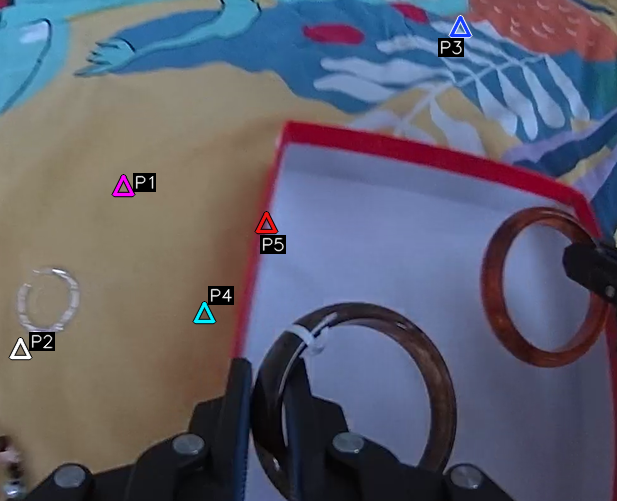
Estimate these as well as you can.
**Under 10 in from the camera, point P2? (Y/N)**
Y

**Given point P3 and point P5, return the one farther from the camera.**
point P3

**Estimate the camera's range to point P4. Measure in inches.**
7.0

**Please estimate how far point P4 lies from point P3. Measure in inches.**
18.4

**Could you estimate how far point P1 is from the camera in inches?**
8.4

